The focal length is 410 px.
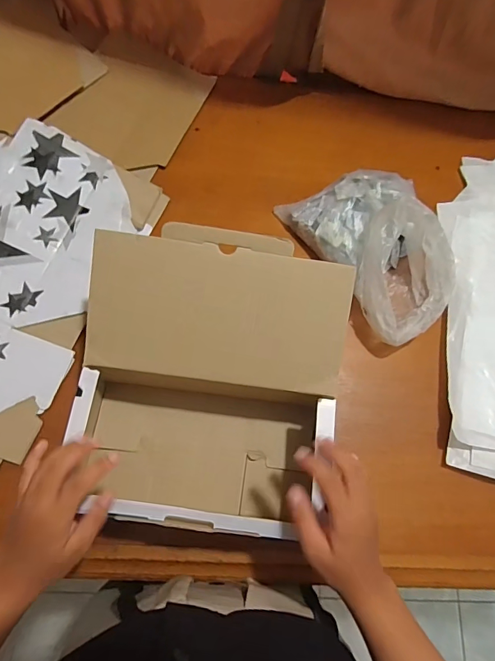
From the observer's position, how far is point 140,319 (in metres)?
0.456

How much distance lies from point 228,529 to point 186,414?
0.166m

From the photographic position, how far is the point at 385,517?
51.4 centimetres

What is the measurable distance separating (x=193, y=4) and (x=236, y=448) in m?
0.636

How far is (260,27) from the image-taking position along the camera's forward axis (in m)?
0.648

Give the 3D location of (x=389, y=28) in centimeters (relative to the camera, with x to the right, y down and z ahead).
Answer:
(22.0, -46.7, 63.1)

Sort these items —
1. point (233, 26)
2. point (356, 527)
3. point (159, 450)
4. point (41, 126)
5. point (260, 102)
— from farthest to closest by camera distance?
point (260, 102) > point (233, 26) > point (41, 126) > point (159, 450) > point (356, 527)

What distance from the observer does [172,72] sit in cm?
70.2

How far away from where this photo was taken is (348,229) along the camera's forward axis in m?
0.582

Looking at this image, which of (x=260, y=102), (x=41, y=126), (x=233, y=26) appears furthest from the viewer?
(x=260, y=102)

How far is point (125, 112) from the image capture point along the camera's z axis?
2.126 ft

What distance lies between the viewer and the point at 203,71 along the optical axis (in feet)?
2.438

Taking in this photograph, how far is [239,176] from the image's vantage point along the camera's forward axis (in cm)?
66.5

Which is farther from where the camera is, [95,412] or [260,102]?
[260,102]

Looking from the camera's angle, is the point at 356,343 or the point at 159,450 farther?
the point at 356,343

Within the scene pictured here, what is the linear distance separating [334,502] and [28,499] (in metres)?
0.272

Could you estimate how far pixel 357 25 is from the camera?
2.026ft

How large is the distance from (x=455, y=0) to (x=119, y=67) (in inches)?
20.54

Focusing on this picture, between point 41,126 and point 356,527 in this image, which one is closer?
point 356,527

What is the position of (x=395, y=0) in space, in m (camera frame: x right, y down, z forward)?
(0.217, -0.481, 0.594)

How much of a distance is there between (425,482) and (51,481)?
43.8 cm

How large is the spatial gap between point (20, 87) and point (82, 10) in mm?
197

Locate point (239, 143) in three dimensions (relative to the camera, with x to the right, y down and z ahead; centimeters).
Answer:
(-1.3, -31.1, 67.9)
